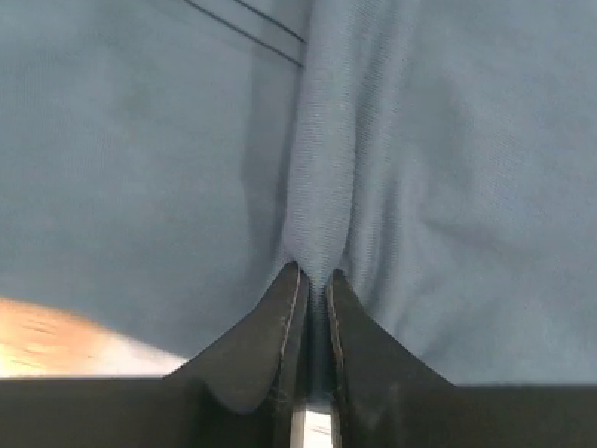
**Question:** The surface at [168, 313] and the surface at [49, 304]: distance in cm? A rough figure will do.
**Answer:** Around 3 cm

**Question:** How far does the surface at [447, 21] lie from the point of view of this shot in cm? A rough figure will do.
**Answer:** Around 17 cm

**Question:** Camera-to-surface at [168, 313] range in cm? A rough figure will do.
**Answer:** Around 16 cm

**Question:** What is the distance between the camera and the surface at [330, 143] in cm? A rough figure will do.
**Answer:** Around 16 cm

